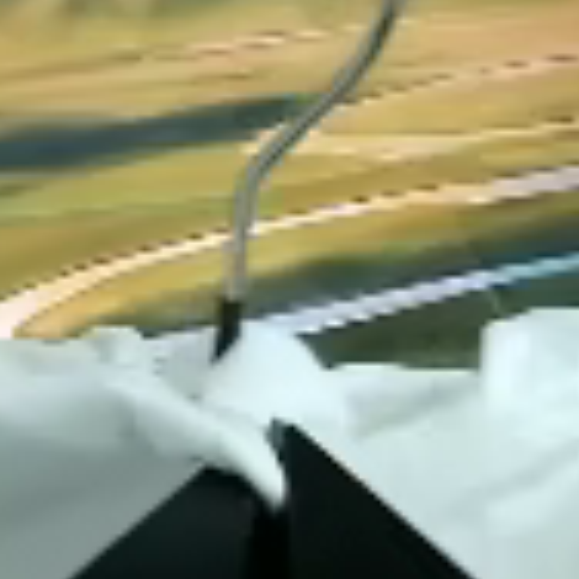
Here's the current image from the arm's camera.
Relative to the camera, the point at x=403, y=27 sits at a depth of 31 in.
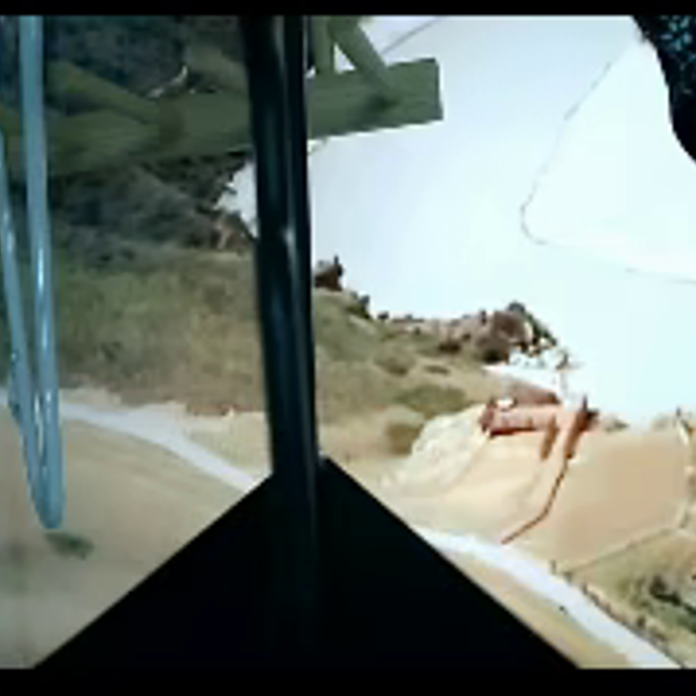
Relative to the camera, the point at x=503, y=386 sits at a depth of 14 in.
